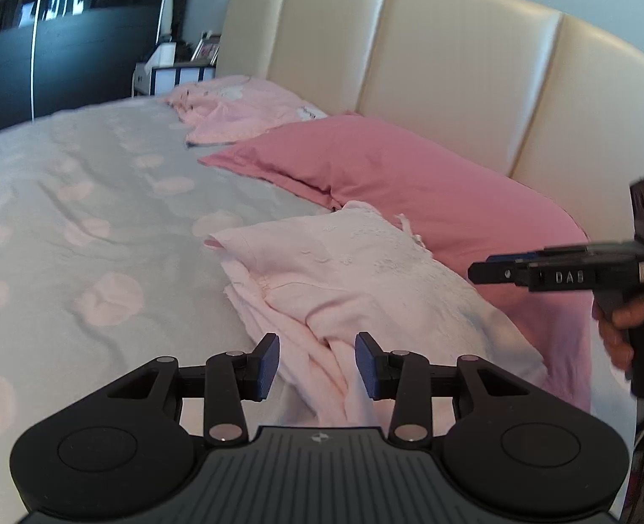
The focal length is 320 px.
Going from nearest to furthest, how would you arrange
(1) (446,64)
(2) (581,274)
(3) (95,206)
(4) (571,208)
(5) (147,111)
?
(2) (581,274), (3) (95,206), (4) (571,208), (1) (446,64), (5) (147,111)

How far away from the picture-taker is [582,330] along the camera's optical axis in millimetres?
311

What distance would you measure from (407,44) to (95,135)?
0.834m

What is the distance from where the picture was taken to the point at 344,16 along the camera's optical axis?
0.724m

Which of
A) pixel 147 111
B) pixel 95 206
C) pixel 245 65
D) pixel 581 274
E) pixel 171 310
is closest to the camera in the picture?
pixel 581 274

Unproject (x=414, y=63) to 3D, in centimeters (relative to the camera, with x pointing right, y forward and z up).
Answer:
(22.7, 64.7, 48.8)

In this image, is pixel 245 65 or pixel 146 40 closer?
pixel 245 65

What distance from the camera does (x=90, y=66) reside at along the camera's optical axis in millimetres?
1295

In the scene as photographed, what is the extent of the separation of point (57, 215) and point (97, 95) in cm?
183.8

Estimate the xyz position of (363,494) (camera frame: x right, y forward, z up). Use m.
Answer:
(0.007, 0.043, -0.040)

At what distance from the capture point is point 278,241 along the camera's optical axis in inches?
10.88

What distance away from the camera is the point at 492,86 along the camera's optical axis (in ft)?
1.764

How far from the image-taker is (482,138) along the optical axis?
0.601m

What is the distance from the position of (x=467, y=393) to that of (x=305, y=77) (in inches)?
41.57

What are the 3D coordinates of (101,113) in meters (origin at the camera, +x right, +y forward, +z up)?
(-0.777, 0.826, 0.527)

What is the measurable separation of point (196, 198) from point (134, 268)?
0.177 meters

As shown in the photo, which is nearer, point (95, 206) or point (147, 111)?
point (95, 206)

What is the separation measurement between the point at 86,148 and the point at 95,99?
1.506 meters

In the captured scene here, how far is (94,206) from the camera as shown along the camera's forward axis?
37.2 cm

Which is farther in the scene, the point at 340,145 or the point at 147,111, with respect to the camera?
the point at 147,111

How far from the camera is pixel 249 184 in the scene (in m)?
0.505

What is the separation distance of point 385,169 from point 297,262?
0.888 ft

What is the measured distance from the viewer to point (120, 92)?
1.555 m
